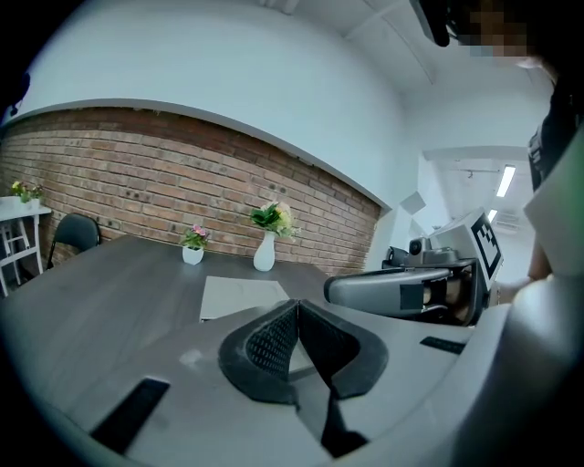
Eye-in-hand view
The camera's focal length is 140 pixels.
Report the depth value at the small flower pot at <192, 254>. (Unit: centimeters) about 48.1 cm
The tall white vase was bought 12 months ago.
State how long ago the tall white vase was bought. The tall white vase was bought 12 months ago.
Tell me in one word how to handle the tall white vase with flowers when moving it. Gently
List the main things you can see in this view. Table, flower vases, chair, brick wall, gripper, person
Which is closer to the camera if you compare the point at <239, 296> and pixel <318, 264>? the point at <239, 296>
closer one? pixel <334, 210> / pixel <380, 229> pixel <334, 210>
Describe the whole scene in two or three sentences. A gripper with black textured fingers points toward a dark table holding a flat pale rectangular item and two white containers of flowers. Behind the table is a brick wall with a plain pale wall above it, and a black chair stands to the left. At the right there is a person, along with a gripper-like device bearing a black and white square marker.
